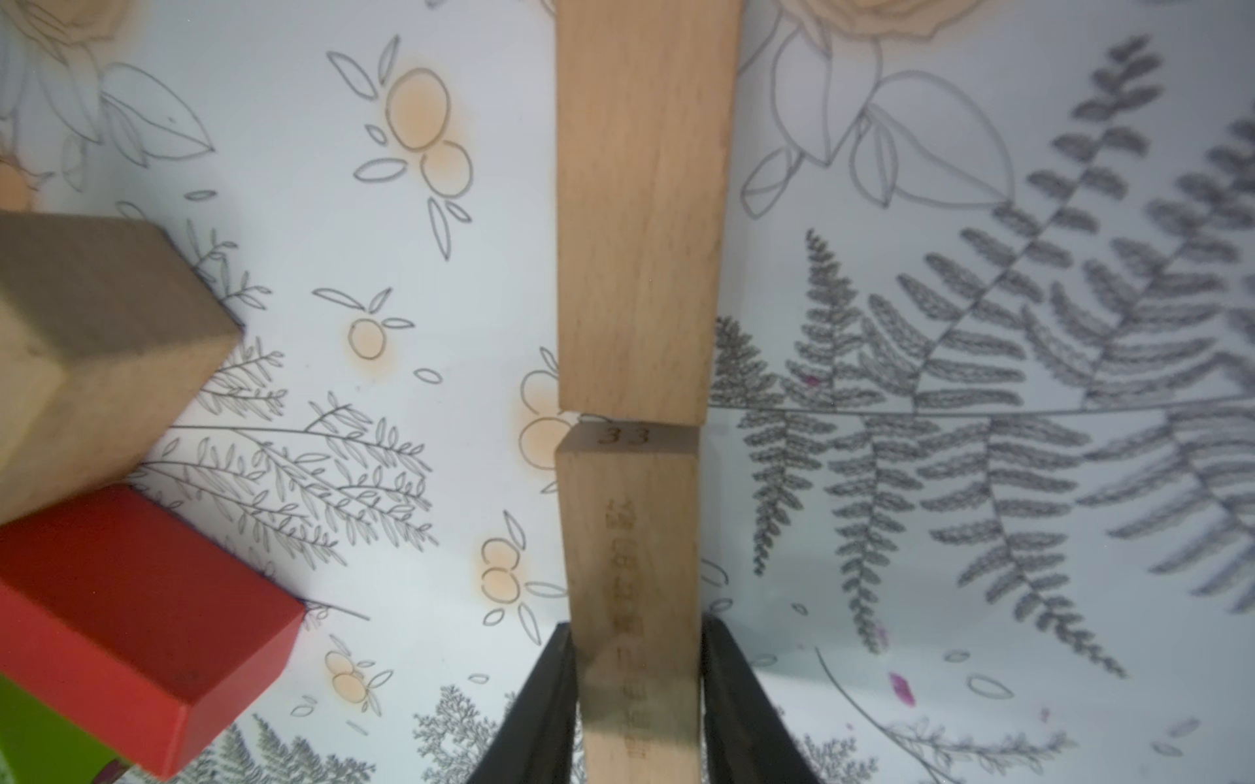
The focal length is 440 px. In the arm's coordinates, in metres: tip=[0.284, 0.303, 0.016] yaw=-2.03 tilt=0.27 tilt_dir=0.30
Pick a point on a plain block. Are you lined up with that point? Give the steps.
Plain block: pixel (631, 543)
Where the gripper would land: (636, 645)
Offset right in the picture: about 0.000 m
Offset up in the picture: about 0.029 m
Picture right, in the arm's axes = (cos(yaw), sin(yaw)) = (cos(-2.03), sin(-2.03)) = (-0.443, -0.896)
Picture up, in the arm's axes = (-sin(yaw), cos(yaw)) = (0.896, -0.443)
Move = offset right * picture right + offset up * picture up = 0.000 * (-0.443, -0.896) + 0.029 * (0.896, -0.443) = (0.026, -0.013) m
Goal = tip + move = (0.284, 0.303) + (0.026, -0.013) = (0.310, 0.290) m
Length of the move = sqrt(0.026^2 + (-0.013)^2) = 0.029 m
Lined up (within 0.02 m)? 0.029 >= 0.02, so no
